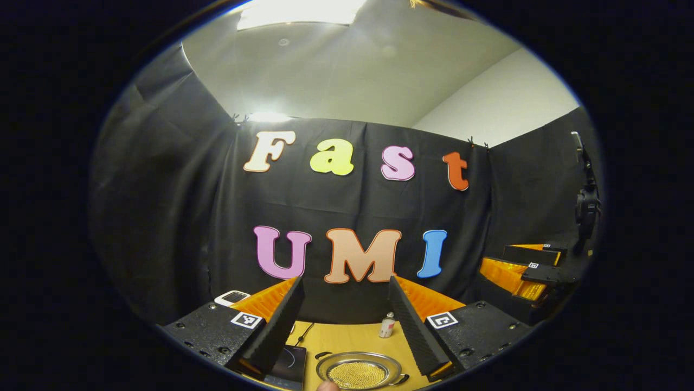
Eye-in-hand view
Q1. Report the depth value at the point at column 317, row 142.
Options: 0.898 m | 0.420 m | 1.919 m | 0.197 m
A1. 0.898 m

Q2. Report the depth value at the point at column 489, row 188.
Options: 0.478 m | 0.805 m
A2. 0.805 m

Q3. Report the depth value at the point at column 393, row 212.
Options: 0.789 m | 0.425 m
A3. 0.789 m

Q4. Report the depth value at the point at column 421, row 282.
Options: 0.727 m | 0.347 m
A4. 0.727 m

Q5. Report the depth value at the point at column 301, row 154.
Options: 0.438 m | 0.311 m | 0.871 m | 0.618 m
A5. 0.871 m

Q6. Report the depth value at the point at column 375, row 133.
Options: 0.380 m | 0.590 m | 0.915 m
A6. 0.915 m

